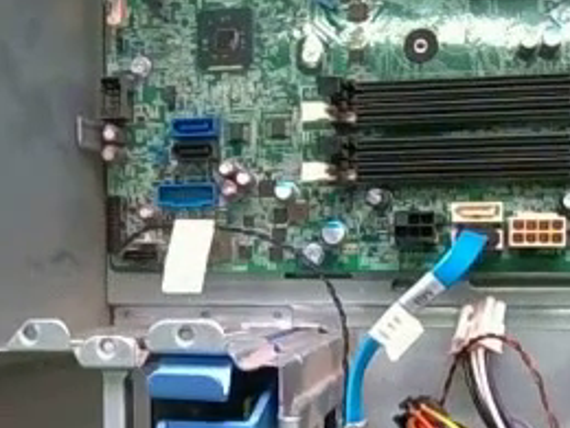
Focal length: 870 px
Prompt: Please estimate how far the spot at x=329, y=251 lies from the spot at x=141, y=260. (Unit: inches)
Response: 2.8 inches

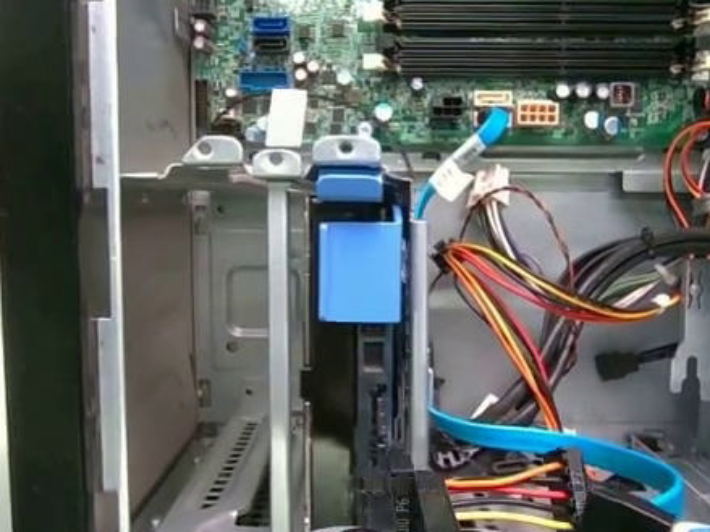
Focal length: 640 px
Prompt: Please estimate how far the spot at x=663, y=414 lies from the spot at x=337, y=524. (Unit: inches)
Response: 8.7 inches

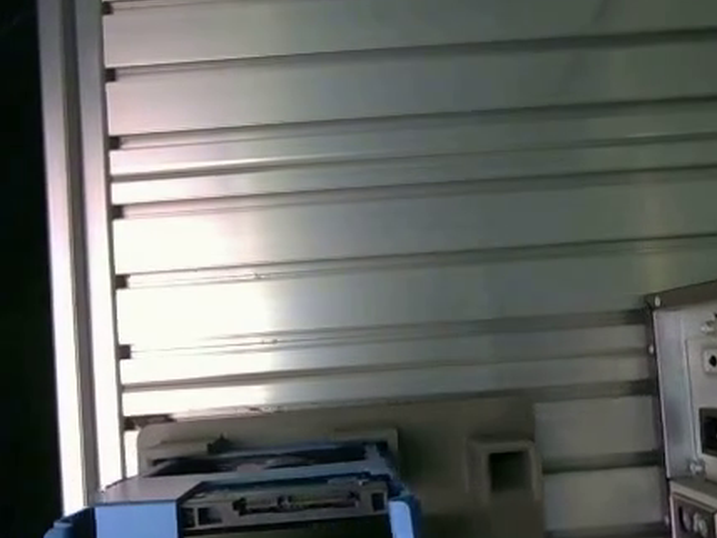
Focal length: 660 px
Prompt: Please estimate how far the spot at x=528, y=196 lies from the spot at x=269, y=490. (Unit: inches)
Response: 9.3 inches

